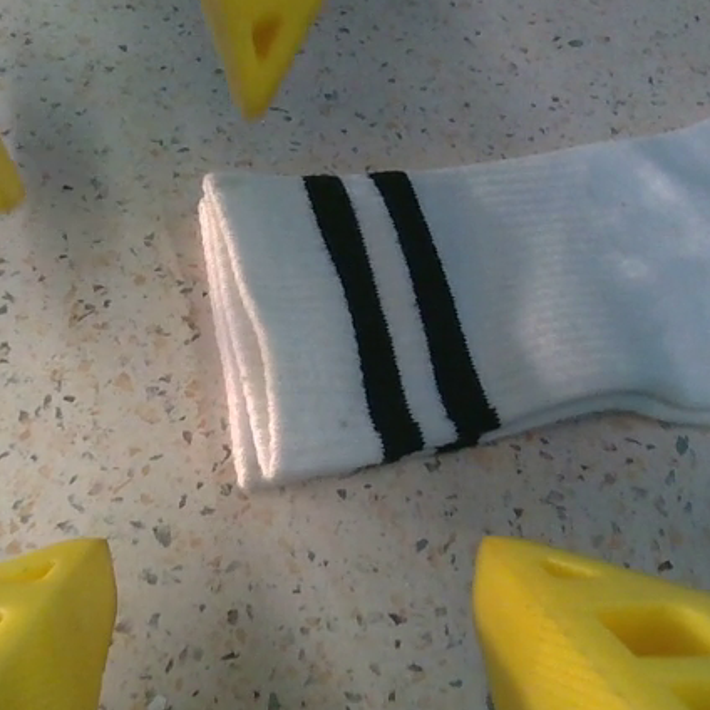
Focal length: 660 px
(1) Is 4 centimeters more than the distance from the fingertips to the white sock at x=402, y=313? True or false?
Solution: False.
